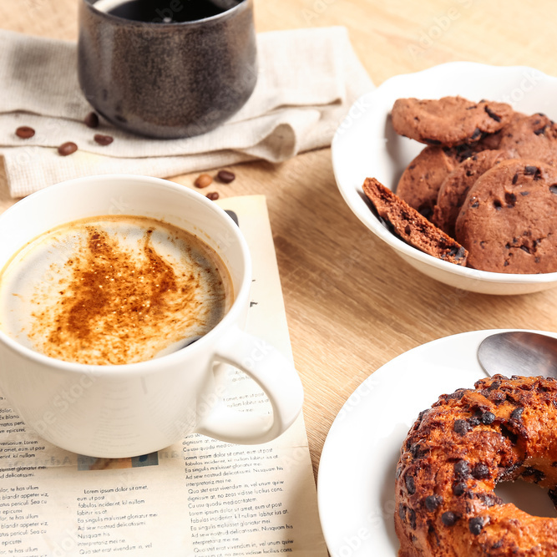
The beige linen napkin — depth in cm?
The beige linen napkin sits about 54.9 cm away.
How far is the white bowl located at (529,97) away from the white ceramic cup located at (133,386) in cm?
About 26.2 cm apart.
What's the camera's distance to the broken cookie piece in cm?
45.7 cm from the camera.
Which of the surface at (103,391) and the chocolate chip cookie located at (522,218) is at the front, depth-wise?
The surface at (103,391) is closest.
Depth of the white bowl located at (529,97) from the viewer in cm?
The white bowl located at (529,97) sits about 52.0 cm away.
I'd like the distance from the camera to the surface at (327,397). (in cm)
It's about 44.4 cm away.
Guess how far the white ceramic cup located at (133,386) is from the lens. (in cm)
Looks like 35.9 cm.
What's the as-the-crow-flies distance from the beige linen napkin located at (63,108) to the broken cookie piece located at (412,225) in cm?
That's roughly 19.6 cm.
